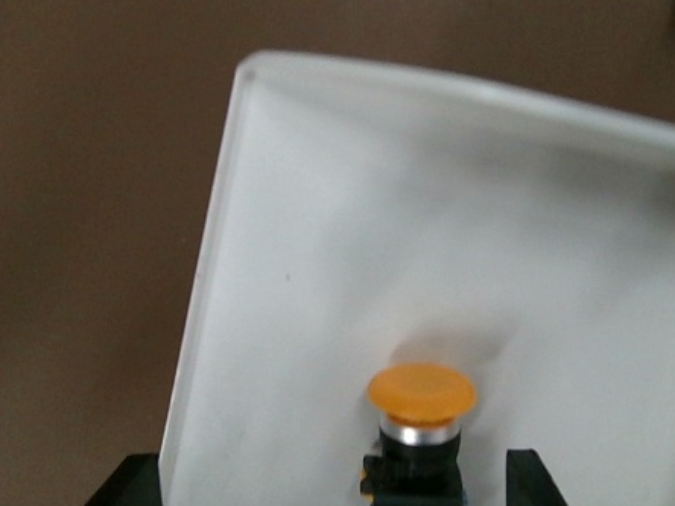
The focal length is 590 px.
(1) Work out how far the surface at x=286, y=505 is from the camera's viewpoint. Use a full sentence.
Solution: The surface at x=286, y=505 sits 255 mm from the camera.
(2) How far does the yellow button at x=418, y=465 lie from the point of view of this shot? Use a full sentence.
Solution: From the viewpoint of this photo, the yellow button at x=418, y=465 is 221 mm away.
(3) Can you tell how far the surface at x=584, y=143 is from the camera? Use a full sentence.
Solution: The scene depth at the surface at x=584, y=143 is 199 mm.
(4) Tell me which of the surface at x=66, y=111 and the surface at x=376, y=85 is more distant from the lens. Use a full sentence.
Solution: Given the surface at x=66, y=111 and the surface at x=376, y=85, the farther one from the lens is the surface at x=66, y=111.
